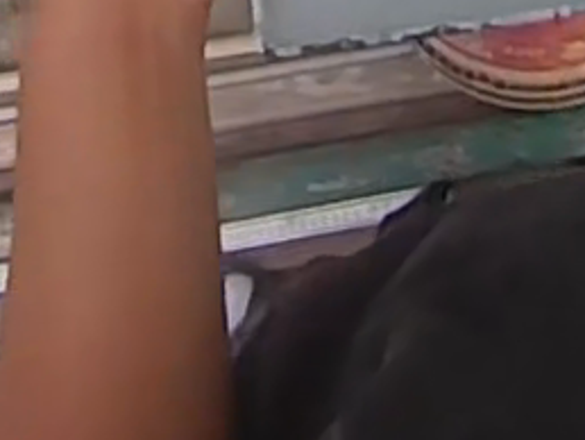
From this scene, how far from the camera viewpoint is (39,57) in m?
0.471

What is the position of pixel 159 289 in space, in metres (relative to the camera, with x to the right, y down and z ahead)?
(-0.045, 0.023, 0.496)

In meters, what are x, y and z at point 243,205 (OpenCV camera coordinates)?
(-0.052, -0.016, 1.568)

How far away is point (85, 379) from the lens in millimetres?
494

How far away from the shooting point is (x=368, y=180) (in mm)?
1547

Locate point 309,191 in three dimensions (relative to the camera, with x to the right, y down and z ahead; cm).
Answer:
(1.9, -3.1, 155.8)

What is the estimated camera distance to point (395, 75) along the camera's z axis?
1.584 metres

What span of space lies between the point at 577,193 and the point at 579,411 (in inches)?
6.40

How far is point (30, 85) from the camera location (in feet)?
1.554

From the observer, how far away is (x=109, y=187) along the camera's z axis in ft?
1.589

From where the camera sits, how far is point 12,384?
0.495 metres

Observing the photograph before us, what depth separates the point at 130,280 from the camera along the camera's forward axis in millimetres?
492

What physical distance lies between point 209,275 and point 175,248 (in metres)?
0.018

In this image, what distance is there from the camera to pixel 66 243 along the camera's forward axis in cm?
48.6

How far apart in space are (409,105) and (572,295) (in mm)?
1099

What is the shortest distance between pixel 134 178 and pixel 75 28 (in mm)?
54
